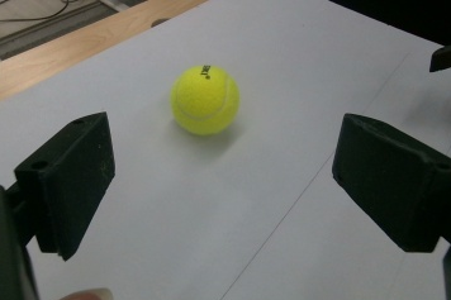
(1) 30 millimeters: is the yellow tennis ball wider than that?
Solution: Yes.
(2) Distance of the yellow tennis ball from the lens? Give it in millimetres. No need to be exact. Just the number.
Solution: 238
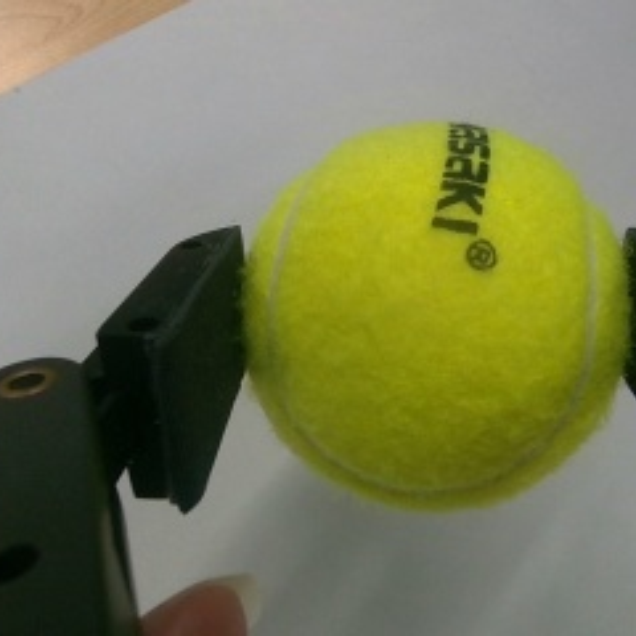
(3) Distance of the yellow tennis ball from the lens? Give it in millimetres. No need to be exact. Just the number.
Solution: 86
